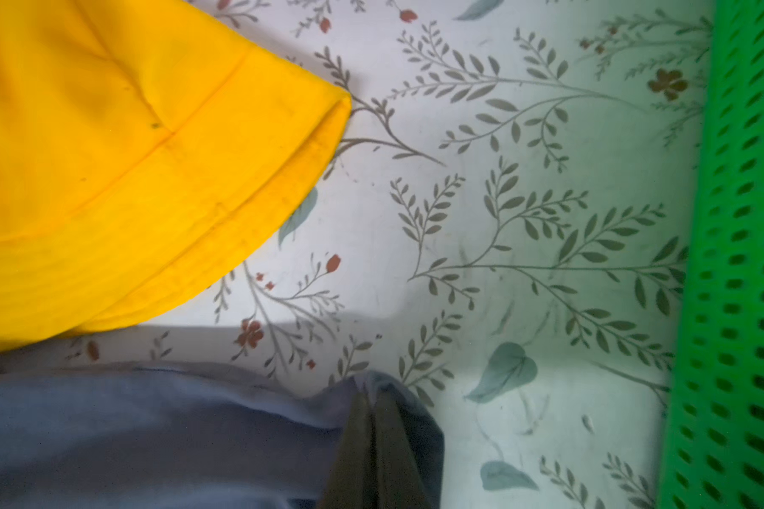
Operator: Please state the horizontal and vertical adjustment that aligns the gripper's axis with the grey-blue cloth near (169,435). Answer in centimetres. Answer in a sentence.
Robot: In the gripper's frame, pointing the fingers straight at the grey-blue cloth near (169,435) calls for a shift of 9.9 centimetres to the left and 4.8 centimetres down.
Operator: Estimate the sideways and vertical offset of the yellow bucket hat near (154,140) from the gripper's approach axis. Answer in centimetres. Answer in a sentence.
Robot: The in-plane displacement from the gripper axis to the yellow bucket hat near (154,140) amounts to 10.4 centimetres to the left and 7.1 centimetres up.
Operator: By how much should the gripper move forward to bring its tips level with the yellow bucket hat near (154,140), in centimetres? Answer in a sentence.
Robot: The remaining forward travel before the fingers are even with the yellow bucket hat near (154,140) is 7.8 centimetres.
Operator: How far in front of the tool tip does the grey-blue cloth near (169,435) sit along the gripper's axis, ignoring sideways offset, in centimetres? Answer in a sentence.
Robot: For the fingertips to be even with the grey-blue cloth near (169,435), the arm must advance 2.2 centimetres.
